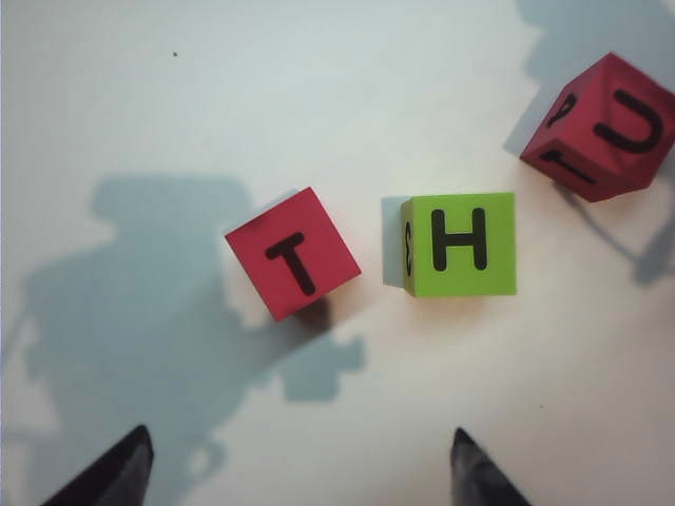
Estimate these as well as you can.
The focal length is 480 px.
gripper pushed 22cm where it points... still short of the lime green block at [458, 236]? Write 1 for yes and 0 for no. 0
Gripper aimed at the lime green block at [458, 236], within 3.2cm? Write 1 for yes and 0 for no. 0
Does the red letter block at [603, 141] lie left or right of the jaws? Right.
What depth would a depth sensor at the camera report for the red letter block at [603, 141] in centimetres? 23.6cm.
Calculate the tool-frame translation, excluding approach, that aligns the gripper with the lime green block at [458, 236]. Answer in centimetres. 6.3cm right, 2.8cm down.
